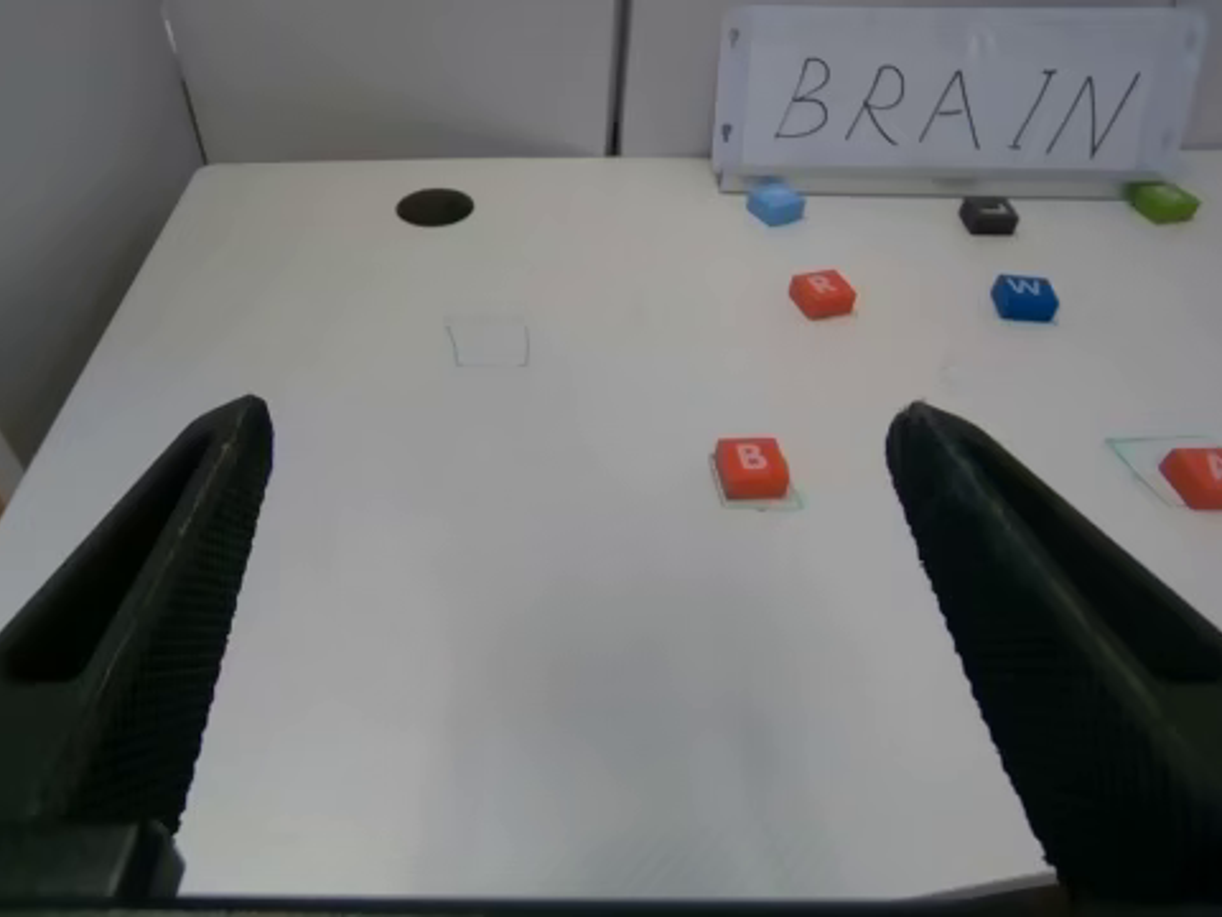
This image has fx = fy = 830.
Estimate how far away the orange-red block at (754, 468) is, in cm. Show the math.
Real size ~ 3.4 cm
Edges: (716, 468), (787, 468)
Size in the image = 787 - 716 = 71 px
Distance = focal length * real size / size in the image = 830 * 3.4 / 71 = 39.7 cm
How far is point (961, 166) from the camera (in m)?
0.624
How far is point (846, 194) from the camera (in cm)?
63.1
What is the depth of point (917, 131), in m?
0.619
